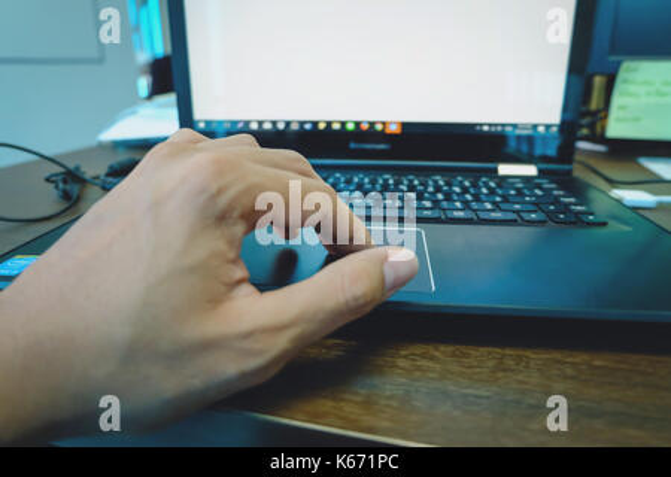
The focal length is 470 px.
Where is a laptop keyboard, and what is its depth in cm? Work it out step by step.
Location: (464, 198)
Edges: (324, 178), (604, 222)
Size in the image = √((604 - 324)² + (222 - 178)²) = 283 px
Real size ≈ 17.3 cm
Depth = focal length × real size / size in the image = 470 × 17.3 / 283 = 28.7 cm
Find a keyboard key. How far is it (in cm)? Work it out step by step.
Location: (497, 216)
Edges: (477, 215), (516, 218)
Size in the image = √((516 - 477)² + (218 - 215)²) = 39 px
Real size ≈ 2.1 cm
Depth = focal length × real size / size in the image = 470 × 2.1 / 39 = 25.3 cm
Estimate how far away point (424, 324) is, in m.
0.198
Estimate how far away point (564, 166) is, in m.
0.339
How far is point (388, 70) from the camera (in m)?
0.333
